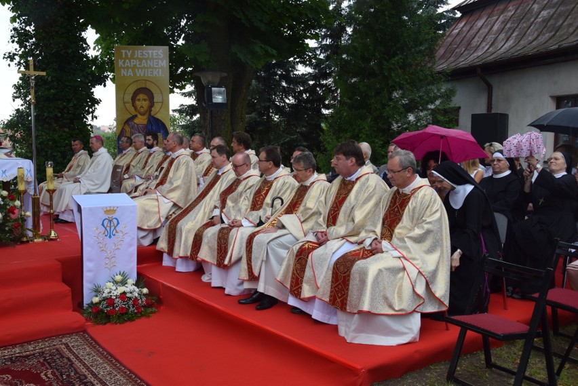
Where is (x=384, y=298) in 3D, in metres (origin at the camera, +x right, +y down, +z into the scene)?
(0.74, 0.81, 4.17)

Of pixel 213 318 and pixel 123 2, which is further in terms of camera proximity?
pixel 123 2

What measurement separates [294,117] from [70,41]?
8.47 m

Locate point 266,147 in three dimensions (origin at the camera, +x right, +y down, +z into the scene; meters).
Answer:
(-0.25, -0.52, 6.15)

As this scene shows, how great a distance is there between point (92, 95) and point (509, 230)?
31.6ft

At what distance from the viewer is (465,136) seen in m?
6.04

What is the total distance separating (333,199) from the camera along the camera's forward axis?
5.41 metres

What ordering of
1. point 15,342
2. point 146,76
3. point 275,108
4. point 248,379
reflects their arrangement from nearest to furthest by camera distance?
point 248,379 → point 15,342 → point 146,76 → point 275,108

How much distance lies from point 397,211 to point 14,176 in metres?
5.13

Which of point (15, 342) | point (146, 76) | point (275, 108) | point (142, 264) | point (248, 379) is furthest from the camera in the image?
point (275, 108)

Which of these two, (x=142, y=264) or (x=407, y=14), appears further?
(x=407, y=14)

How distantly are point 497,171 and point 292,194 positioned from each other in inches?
91.3

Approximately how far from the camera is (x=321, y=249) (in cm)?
480

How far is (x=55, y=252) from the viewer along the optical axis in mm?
6426

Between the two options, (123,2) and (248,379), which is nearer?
(248,379)

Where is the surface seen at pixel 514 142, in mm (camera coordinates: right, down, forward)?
(2496, -563, 5980)

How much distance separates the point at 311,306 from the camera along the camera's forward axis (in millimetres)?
4875

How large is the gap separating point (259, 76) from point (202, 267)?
1224 centimetres

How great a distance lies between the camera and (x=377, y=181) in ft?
16.9

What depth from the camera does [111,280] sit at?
582 cm

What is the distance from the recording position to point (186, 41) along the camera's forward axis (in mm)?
12211

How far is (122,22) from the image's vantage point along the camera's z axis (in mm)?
12188

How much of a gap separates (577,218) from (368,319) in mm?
3131
